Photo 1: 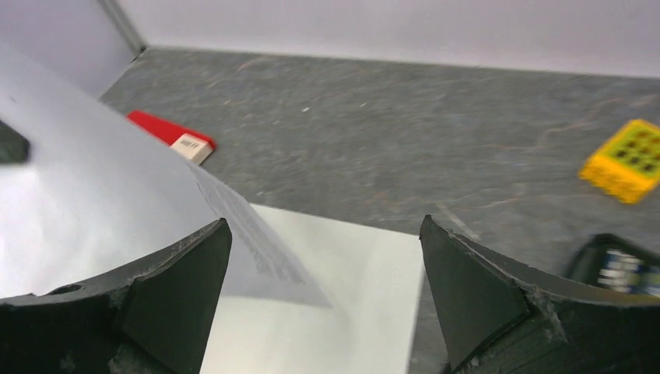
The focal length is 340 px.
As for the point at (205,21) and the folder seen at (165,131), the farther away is the point at (205,21).
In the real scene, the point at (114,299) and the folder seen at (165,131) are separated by 57 centimeters, point to point.
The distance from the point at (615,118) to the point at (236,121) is 58 centimeters.
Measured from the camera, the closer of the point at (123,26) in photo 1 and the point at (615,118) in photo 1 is the point at (615,118) in photo 1.
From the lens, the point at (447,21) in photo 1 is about 56 centimeters away.
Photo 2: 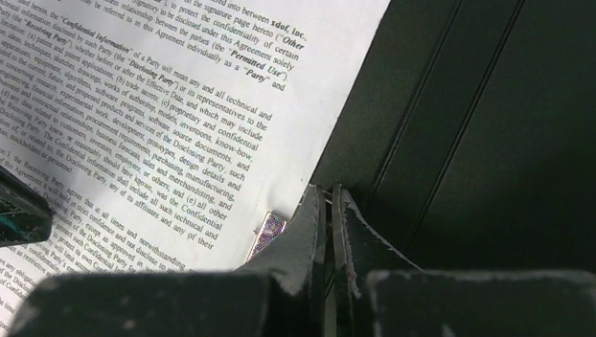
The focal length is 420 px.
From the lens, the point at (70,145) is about 20 centimeters away.
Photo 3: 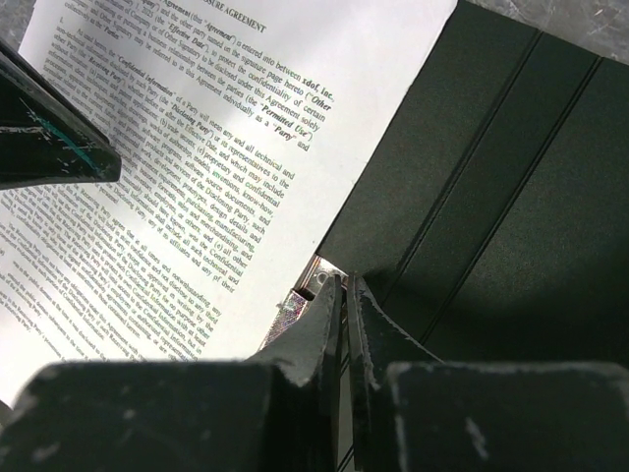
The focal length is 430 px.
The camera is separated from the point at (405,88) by 15 centimeters.
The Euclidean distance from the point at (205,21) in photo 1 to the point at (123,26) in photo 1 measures 23 centimeters.
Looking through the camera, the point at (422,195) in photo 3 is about 15 centimeters away.
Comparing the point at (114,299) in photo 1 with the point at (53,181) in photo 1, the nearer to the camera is the point at (114,299) in photo 1.
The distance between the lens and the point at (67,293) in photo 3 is 24 centimeters.
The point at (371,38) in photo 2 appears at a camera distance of 15 centimeters.
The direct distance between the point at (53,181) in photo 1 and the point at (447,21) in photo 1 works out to 58 centimeters.
